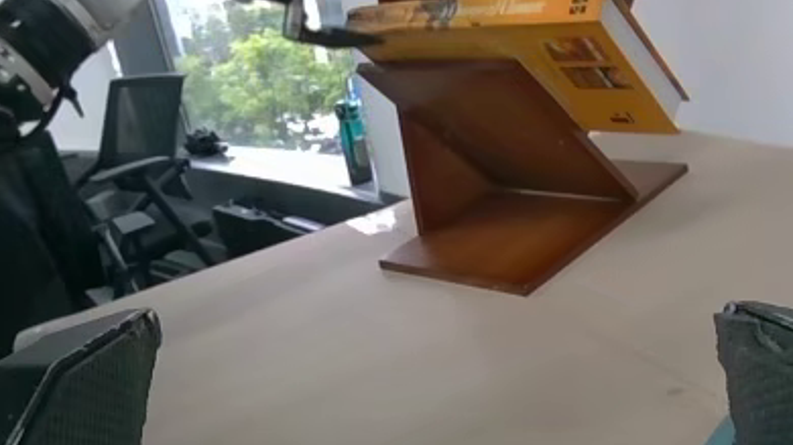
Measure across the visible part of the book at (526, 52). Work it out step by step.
True size ≈ 20.7 cm
Opposite edges: (373, 45), (660, 59)
Size in the image = √((660 − 373)² + (59 − 45)²) = 287 px
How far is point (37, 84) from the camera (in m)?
0.486
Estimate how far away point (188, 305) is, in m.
0.756
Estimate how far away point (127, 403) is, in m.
0.089
